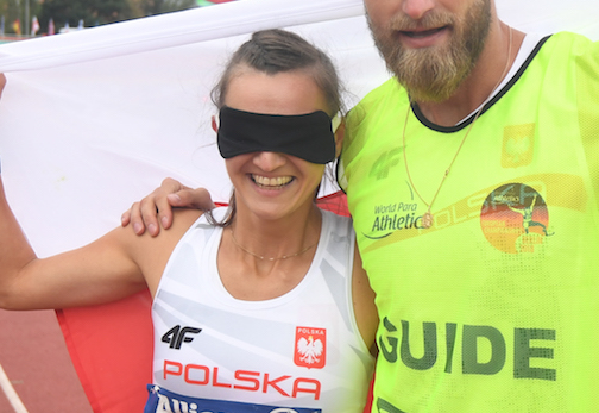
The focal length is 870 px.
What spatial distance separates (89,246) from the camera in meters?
2.54

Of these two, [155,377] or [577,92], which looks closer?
[577,92]

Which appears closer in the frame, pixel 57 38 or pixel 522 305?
pixel 522 305

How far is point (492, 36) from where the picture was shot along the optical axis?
1.86 meters

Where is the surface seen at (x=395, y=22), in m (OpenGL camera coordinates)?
(0.20, 0.39, -1.81)

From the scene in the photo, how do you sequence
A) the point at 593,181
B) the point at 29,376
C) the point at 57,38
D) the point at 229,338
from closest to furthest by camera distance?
the point at 593,181 < the point at 229,338 < the point at 57,38 < the point at 29,376

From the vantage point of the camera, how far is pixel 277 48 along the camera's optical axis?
2.17 meters

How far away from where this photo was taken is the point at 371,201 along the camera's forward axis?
77.0 inches

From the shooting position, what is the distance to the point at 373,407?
198 centimetres

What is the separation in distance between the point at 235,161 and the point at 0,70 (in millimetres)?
1055

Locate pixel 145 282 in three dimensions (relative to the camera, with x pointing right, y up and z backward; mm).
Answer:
(-419, -209, -2508)

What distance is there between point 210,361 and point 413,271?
0.60 m

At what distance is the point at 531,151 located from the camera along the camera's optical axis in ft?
5.69

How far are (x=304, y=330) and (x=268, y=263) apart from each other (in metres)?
0.21

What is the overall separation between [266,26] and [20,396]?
5.48 metres

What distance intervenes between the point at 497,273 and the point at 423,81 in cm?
42

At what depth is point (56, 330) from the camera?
9043mm

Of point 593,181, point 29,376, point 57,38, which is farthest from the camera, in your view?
point 29,376

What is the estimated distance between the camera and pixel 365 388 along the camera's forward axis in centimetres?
212

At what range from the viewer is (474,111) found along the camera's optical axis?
72.6 inches

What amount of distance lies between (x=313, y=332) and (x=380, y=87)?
24.4 inches

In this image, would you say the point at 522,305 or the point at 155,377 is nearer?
the point at 522,305

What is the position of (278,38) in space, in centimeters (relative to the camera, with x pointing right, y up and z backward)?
(-5, 42, -221)
